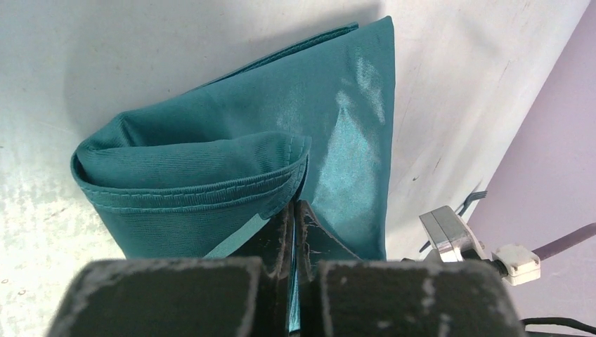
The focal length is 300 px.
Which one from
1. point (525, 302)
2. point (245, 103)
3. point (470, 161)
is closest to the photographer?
point (245, 103)

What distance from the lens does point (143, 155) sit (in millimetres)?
103

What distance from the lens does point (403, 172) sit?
29.2 centimetres

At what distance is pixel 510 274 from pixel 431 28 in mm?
169

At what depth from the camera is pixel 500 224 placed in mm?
609

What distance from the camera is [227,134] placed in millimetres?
133

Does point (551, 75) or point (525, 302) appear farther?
point (525, 302)

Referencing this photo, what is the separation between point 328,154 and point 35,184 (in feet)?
0.450

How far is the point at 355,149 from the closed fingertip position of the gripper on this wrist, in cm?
6.5

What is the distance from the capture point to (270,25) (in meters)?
0.130

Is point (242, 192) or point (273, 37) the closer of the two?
point (242, 192)

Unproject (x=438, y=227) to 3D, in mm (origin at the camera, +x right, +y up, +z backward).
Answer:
(96, -39, -206)

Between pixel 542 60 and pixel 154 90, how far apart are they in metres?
0.545

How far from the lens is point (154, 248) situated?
0.354 feet

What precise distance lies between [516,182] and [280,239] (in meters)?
0.658

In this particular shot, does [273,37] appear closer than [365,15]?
Yes

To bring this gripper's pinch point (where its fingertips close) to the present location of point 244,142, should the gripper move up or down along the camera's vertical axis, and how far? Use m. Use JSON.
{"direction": "up", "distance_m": 0.028}

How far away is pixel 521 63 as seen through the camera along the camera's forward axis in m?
0.385

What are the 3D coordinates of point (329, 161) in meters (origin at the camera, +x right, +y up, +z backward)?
(0.019, 0.005, -0.188)

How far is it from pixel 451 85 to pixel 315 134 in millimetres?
177

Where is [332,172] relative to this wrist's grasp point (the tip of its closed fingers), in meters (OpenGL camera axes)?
(0.023, 0.016, -0.045)

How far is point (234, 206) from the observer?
0.109 m

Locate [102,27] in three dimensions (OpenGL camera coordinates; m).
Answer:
(-0.061, 0.044, -0.092)

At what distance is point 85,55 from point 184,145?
40 mm

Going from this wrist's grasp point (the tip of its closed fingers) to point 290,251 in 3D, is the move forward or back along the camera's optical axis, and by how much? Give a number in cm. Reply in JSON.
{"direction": "back", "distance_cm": 6.5}

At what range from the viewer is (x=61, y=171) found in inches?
4.04

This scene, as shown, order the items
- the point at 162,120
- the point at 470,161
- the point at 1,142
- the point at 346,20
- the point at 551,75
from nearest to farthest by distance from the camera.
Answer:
the point at 1,142 < the point at 162,120 < the point at 346,20 < the point at 470,161 < the point at 551,75
